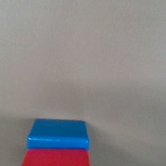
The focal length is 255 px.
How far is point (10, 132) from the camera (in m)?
0.245
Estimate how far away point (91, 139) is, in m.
0.248
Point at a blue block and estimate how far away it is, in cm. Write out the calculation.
Position in the image: (57, 133)
Edge pixels: (29, 134), (87, 134)
Size in pixels = 87 - 29 = 58 px
Actual size ≈ 4.7 cm
Depth = focal length · actual size / size in pixels = 255 · 4.7 / 58 = 20.7 cm
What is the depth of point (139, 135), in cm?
24.9
